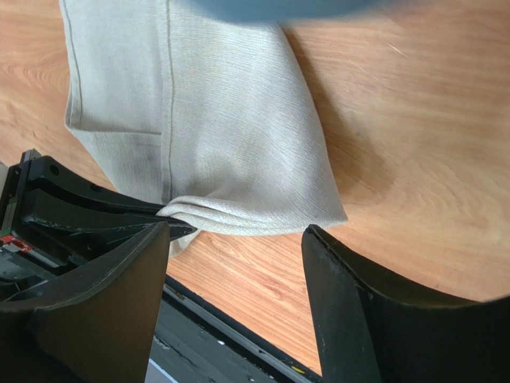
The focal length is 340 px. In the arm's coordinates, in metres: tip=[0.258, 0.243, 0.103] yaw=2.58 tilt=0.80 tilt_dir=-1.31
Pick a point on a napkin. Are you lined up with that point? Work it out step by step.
Napkin: pixel (219, 119)
Going straight down, the gripper lands at: (303, 186)
Offset right in the picture: about -0.077 m
Offset up in the picture: about 0.028 m
Picture right, in the arm's axes = (cos(yaw), sin(yaw)) = (cos(2.58), sin(2.58)) = (-0.846, 0.533)
Picture up, in the arm's axes = (-sin(yaw), cos(yaw)) = (-0.533, -0.846)
Move = offset right * picture right + offset up * picture up = -0.077 * (-0.846, 0.533) + 0.028 * (-0.533, -0.846) = (0.050, -0.065) m
New position = tip + move = (0.258, 0.243) + (0.050, -0.065) = (0.308, 0.178) m
Distance to move = sqrt(0.050^2 + (-0.065)^2) = 0.082 m
Lined up (within 0.02 m)? 0.082 >= 0.02, so no
